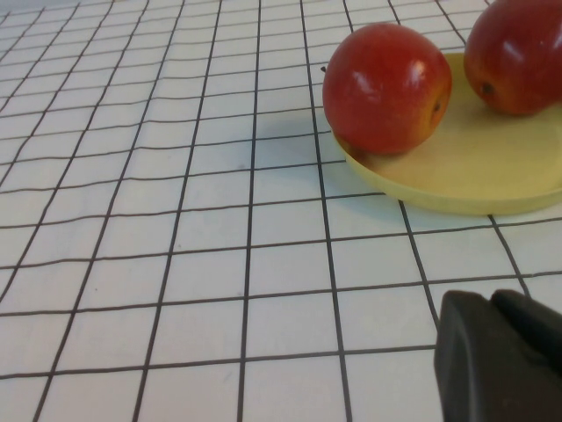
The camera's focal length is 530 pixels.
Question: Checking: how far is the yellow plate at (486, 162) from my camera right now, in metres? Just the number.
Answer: 0.350

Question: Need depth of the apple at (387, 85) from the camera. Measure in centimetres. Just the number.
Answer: 31.9

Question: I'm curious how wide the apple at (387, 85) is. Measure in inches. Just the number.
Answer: 3.2

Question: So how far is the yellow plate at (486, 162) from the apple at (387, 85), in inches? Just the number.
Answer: 3.5

